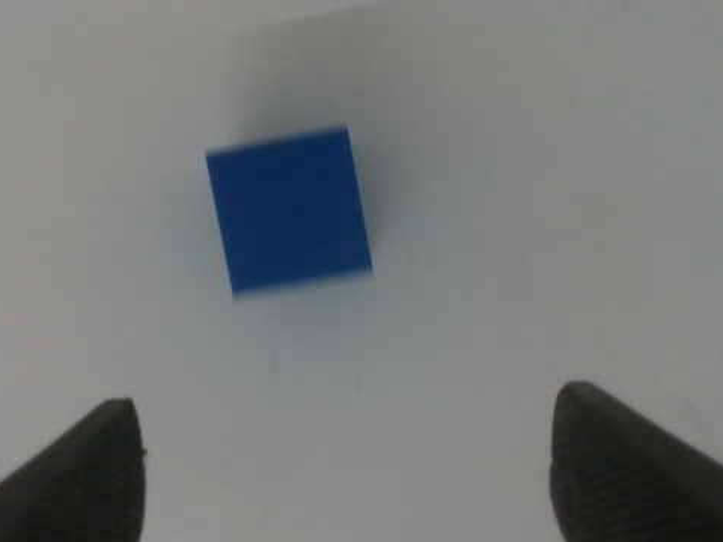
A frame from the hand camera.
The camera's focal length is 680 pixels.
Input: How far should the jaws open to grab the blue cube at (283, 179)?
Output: ~4.9 centimeters.
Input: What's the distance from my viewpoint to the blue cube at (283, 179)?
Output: ~23.4 centimeters.
